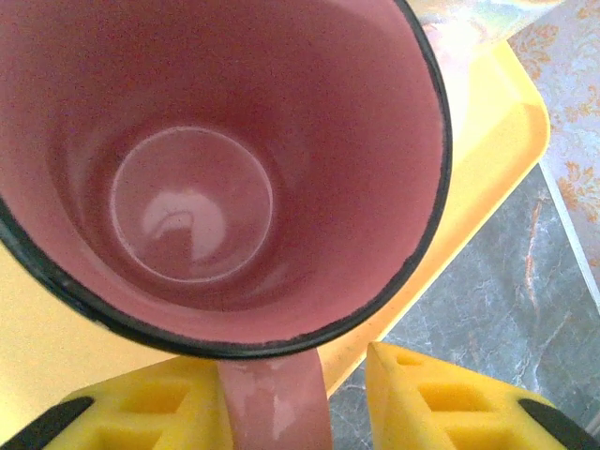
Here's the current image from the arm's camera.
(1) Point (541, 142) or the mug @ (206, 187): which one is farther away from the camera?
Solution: point (541, 142)
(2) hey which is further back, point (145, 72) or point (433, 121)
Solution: point (145, 72)
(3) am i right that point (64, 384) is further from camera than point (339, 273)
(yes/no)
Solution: Yes
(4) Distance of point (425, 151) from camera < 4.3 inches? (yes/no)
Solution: Yes
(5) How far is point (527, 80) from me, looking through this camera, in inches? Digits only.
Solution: 10
